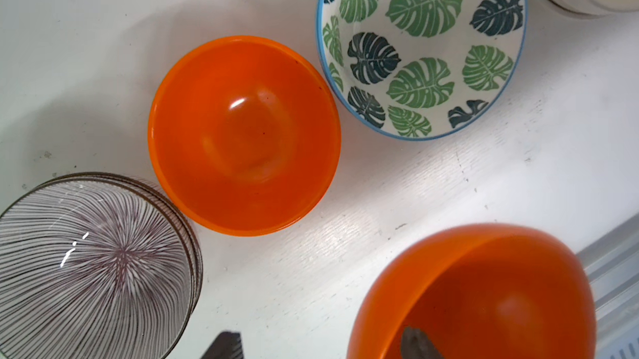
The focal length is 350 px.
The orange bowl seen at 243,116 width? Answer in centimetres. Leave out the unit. 10.9
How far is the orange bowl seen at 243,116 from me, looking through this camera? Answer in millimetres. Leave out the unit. 233
